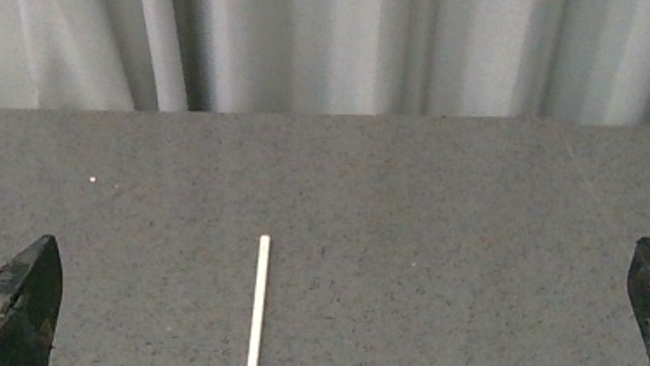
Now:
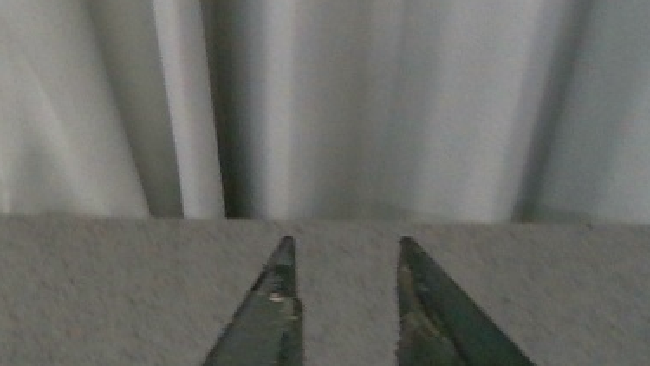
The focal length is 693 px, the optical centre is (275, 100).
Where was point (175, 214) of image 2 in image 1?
[153, 108]
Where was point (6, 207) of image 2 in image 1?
[35, 103]
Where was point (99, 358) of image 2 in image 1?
[97, 181]
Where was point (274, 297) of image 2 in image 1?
on the gripper
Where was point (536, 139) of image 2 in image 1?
[400, 51]
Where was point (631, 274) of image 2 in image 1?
[462, 140]
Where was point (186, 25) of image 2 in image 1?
out of view
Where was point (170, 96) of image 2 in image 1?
[147, 19]
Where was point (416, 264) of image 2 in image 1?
on the gripper
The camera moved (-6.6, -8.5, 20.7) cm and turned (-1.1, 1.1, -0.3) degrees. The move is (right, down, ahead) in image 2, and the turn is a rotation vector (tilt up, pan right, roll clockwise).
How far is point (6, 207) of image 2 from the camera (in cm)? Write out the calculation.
Match in image 1: (35, 103)
Lens distortion: small
With the camera's turn undone = (35, 103) rotated by (1.1, -1.1, 0.3) degrees = (20, 88)
Disparity in y = 88 - 207 = -119 px
Pixels from centre = 88 - 100 = -12 px
Depth = (focal length * move down - pixels from centre * move ahead) / disparity = (693 * (-8.5) - (-12) * 20.7) / (-119) = (-5890.5 - (-248.4)) / (-119) = -5642.1 / (-119) = 47.4 cm
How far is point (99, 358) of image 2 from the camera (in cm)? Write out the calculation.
Match in image 1: (97, 181)
Lens distortion: small
With the camera's turn undone = (97, 181) rotated by (1.1, -1.1, 0.3) degrees = (83, 167)
Disparity in y = 167 - 358 = -191 px
Pixels from centre = 167 - 100 = 67 px
Depth = (focal length * move down - pixels from centre * move ahead) / disparity = (693 * (-8.5) - 67 * 20.7) / (-191) = (-5890.5 - 1386.9) / (-191) = -7277.4 / (-191) = 38.1 cm
